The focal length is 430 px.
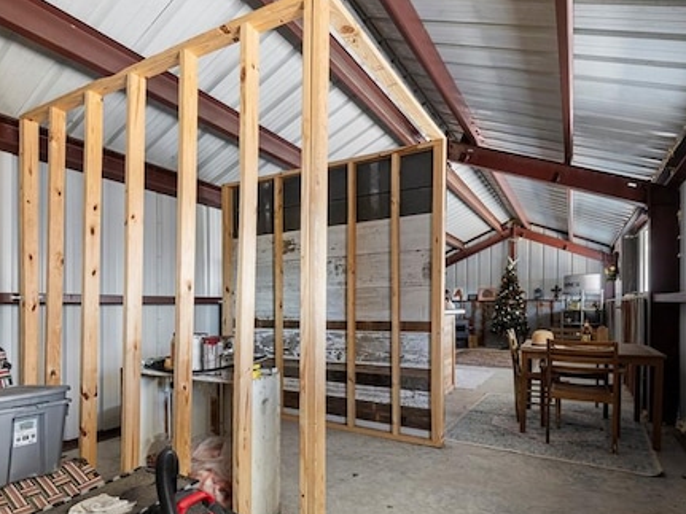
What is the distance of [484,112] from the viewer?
4160 millimetres

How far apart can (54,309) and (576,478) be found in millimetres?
3572

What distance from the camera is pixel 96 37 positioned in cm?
254

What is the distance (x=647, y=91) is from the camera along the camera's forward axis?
9.87 feet

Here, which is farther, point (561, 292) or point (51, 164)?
point (561, 292)

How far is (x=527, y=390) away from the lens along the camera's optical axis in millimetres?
3957

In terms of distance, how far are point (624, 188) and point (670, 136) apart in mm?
1150

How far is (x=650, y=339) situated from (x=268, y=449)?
403cm

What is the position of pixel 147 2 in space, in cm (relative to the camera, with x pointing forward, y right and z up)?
(251, -114, 146)

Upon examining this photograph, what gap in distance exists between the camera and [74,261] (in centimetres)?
334

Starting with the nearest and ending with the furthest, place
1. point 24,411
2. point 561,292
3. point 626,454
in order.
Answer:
point 24,411
point 626,454
point 561,292

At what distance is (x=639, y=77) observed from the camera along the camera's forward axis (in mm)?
2859

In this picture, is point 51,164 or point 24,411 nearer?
point 24,411

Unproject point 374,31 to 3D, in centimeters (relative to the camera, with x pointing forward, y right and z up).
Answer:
(337, 23, 169)

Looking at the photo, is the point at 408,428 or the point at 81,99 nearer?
the point at 81,99

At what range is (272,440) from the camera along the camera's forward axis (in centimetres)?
218

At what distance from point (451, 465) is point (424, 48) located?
295 cm

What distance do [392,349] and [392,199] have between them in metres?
1.32

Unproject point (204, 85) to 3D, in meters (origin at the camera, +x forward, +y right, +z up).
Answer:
(3.32, -1.08, 1.31)

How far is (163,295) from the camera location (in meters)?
4.11

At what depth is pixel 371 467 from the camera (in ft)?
9.82

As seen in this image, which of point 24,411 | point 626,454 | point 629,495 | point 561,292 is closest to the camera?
point 24,411

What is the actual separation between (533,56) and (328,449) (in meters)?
3.15
